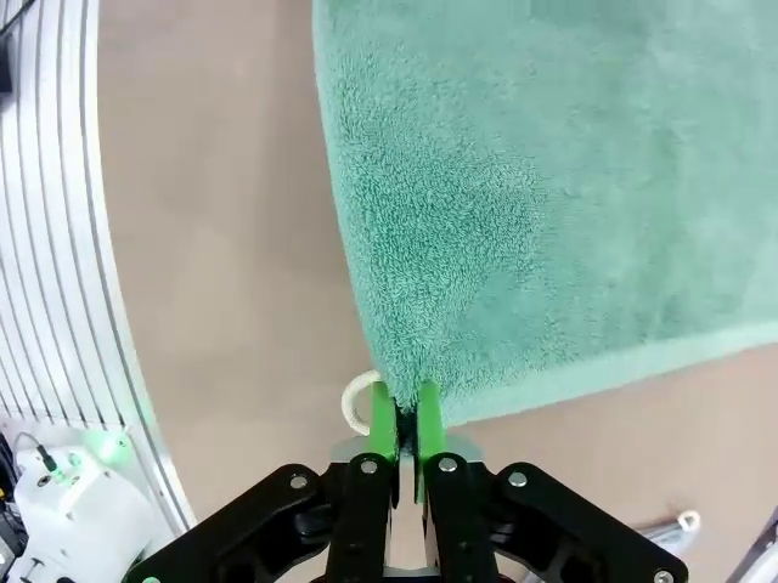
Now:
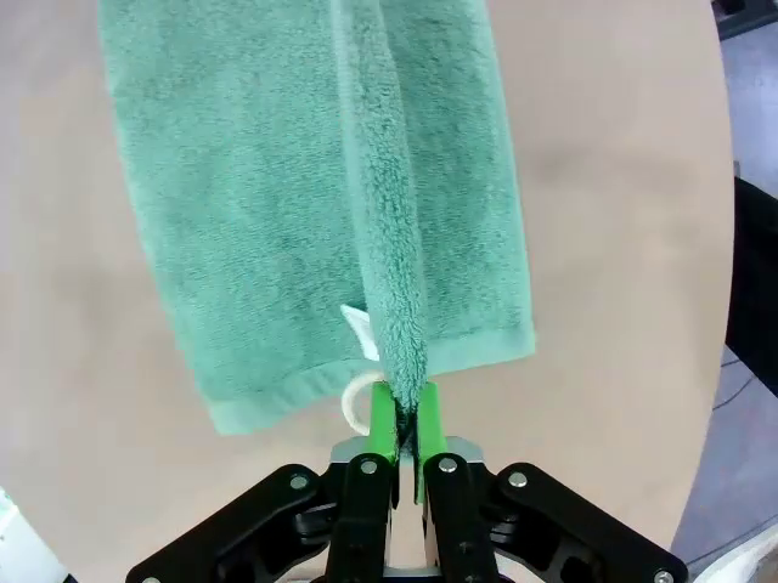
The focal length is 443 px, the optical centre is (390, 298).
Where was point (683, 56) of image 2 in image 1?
out of view
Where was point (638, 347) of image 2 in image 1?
out of view
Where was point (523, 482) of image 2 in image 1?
on the gripper
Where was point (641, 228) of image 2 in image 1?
out of view
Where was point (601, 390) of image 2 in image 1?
out of view
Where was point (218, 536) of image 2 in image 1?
on the gripper
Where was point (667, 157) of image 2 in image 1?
out of view
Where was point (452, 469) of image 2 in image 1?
on the gripper
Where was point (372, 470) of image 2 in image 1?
on the gripper
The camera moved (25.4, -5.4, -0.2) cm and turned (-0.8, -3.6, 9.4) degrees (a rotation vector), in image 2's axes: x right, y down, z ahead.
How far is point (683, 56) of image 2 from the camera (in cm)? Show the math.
Match in image 1: out of view, so can't triangulate
Depth ≈ 16.7 cm
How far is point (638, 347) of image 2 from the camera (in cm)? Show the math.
Match in image 1: out of view, so can't triangulate
Depth ≈ 22.3 cm
